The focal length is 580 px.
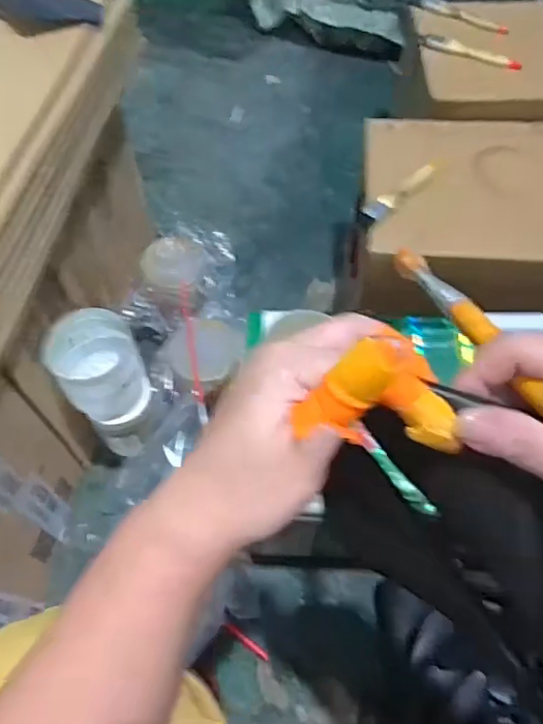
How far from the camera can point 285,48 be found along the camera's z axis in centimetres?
130.9

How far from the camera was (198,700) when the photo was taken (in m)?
0.379

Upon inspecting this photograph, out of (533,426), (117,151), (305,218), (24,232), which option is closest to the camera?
(533,426)

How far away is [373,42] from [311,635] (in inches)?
44.35

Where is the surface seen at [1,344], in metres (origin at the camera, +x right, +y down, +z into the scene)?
(-0.249, -0.016, 0.524)

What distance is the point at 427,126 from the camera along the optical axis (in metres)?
0.765

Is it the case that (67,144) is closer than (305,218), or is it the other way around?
(67,144)

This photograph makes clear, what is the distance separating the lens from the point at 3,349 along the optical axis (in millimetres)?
528

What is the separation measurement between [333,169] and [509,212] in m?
0.365

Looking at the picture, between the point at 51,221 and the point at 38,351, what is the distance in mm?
145

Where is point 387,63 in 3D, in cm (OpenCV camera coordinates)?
(24.3, -63.1, 121.3)

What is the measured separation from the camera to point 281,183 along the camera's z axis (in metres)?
1.085

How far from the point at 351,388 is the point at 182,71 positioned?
50.57 inches

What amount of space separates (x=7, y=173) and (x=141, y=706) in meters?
0.480

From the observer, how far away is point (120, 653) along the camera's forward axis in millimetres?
226

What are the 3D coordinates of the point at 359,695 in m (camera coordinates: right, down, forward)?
(0.101, 0.387, 0.685)

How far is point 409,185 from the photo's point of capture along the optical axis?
0.726 metres

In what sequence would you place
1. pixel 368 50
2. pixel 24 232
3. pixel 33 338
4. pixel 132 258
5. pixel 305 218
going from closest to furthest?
pixel 24 232
pixel 33 338
pixel 132 258
pixel 305 218
pixel 368 50

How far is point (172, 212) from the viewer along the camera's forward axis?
106.9cm

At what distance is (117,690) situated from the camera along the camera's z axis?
0.739 feet

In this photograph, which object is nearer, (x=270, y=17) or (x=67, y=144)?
(x=67, y=144)

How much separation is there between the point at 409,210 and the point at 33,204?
0.434 m

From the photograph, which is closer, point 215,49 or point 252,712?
point 252,712
